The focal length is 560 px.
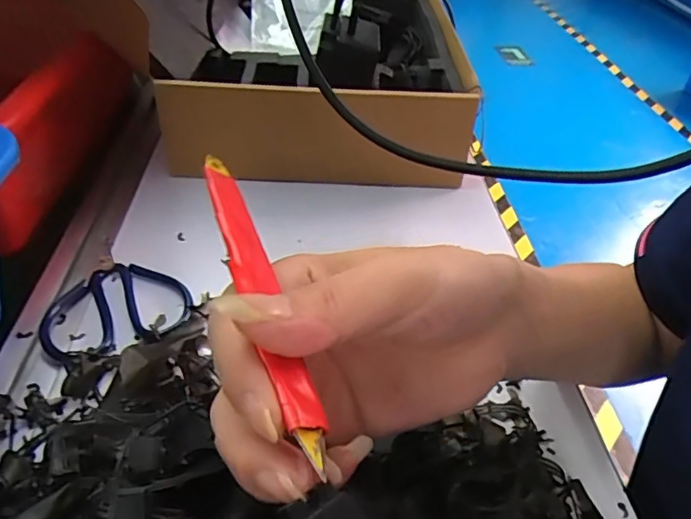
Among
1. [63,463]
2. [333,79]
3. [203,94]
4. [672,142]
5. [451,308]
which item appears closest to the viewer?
[451,308]

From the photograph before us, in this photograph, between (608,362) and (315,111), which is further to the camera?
(315,111)

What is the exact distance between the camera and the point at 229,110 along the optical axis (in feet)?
1.468

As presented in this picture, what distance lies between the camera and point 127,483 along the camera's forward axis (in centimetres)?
21.0

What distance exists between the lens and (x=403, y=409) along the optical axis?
0.646ft

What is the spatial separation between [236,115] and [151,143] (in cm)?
8.0

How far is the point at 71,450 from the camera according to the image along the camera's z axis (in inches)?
9.86

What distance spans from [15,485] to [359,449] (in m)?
0.180

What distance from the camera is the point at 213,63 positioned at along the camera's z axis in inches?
20.24

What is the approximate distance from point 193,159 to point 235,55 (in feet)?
0.422

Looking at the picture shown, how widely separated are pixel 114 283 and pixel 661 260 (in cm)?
33.3

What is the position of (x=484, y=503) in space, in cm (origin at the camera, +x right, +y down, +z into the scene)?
(5.8, 10.3, 23.7)

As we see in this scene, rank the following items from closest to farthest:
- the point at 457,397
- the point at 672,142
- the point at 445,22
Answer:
the point at 457,397 → the point at 445,22 → the point at 672,142

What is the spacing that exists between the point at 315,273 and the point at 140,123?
1.122 ft

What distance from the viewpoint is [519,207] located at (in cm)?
183.8

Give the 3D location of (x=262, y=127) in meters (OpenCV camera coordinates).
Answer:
(-0.067, -0.108, 0.458)

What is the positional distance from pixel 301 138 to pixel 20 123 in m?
0.205

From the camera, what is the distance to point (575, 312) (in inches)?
10.07

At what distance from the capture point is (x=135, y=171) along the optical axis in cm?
46.9

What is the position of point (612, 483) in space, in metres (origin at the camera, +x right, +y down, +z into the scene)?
(0.134, 0.112, 0.282)

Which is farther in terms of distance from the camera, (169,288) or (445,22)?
(445,22)

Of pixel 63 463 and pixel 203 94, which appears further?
pixel 203 94

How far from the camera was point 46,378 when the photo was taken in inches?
12.65
